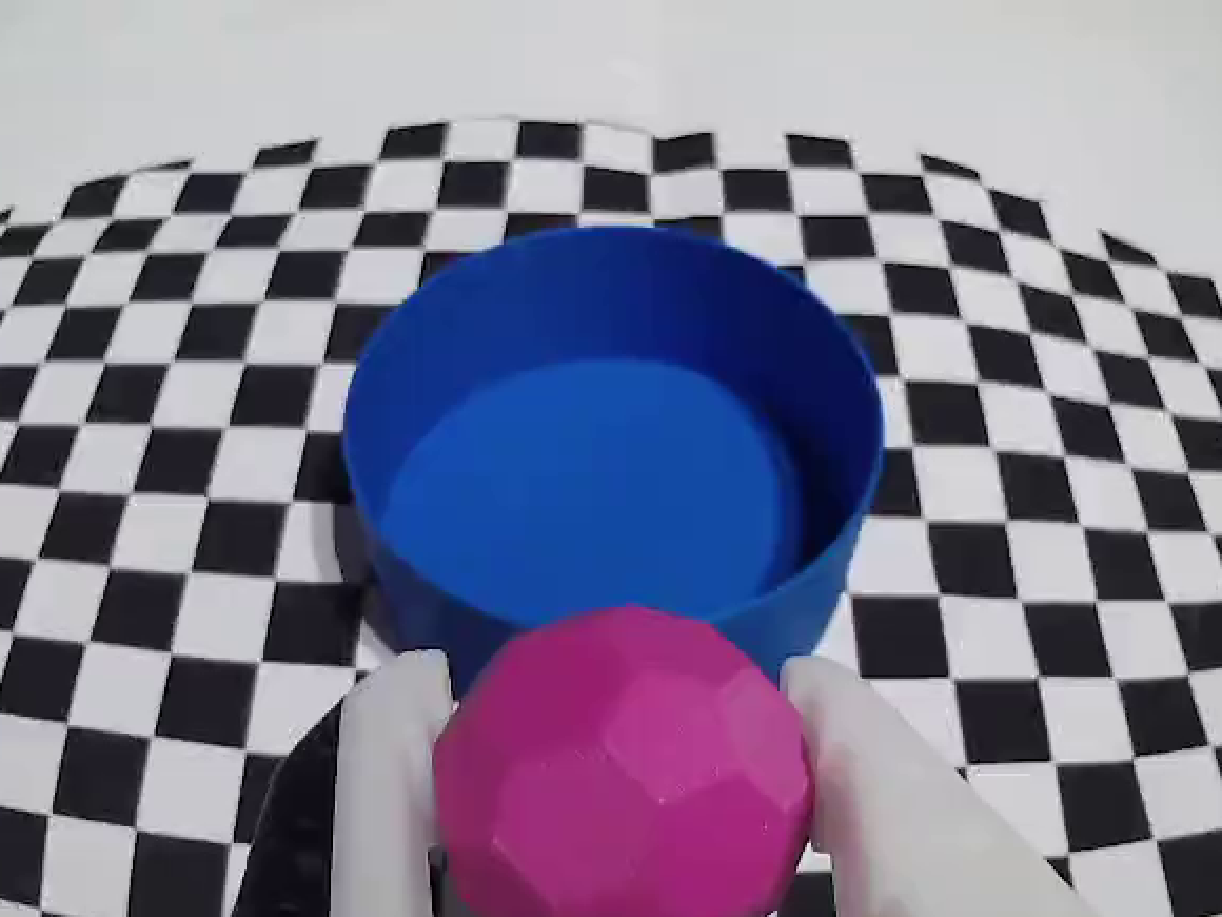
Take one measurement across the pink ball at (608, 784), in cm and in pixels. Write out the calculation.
Actual size: about 3.4 cm
Edges: (435, 750), (807, 824)
Size in pixels = sqrt((807 - 435)^2 + (824 - 750)^2) = 379 px
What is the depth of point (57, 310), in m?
0.270
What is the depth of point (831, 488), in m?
0.242
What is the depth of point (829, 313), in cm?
22.8
